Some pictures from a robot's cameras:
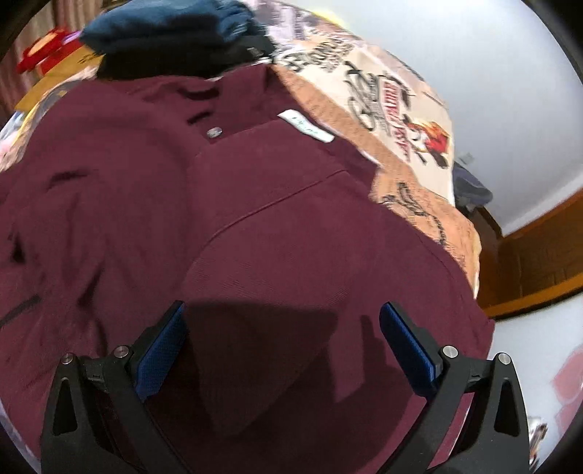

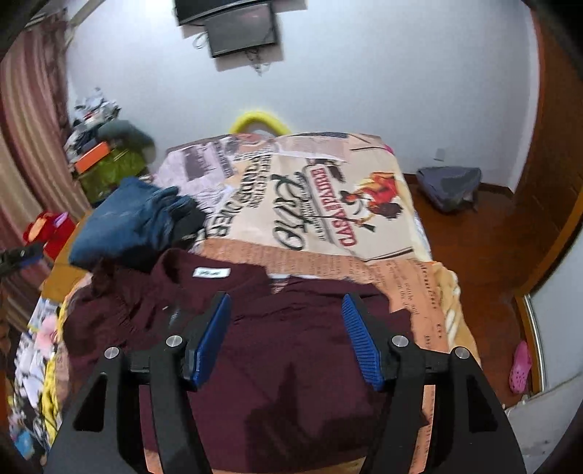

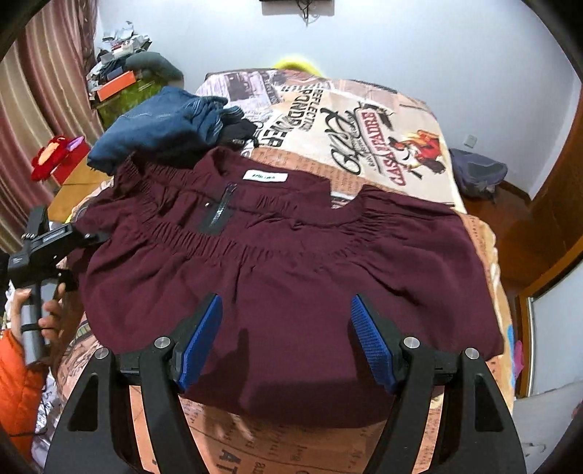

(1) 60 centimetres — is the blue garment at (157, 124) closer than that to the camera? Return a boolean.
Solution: true
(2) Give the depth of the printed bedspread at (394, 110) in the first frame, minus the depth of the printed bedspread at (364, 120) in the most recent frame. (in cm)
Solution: -8.2
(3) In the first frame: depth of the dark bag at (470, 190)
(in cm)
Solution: 99.2
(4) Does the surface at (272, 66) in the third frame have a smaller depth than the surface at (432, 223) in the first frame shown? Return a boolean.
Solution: false
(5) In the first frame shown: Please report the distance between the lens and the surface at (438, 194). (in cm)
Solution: 35.9
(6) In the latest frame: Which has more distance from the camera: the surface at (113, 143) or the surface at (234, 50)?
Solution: surface at (234, 50)
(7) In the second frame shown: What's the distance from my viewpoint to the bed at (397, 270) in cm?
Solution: 33.6
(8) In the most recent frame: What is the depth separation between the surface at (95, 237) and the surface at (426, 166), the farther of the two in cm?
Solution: 21.4
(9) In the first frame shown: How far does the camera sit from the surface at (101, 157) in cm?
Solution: 12.9
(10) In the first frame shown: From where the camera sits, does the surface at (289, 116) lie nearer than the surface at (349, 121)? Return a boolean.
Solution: true
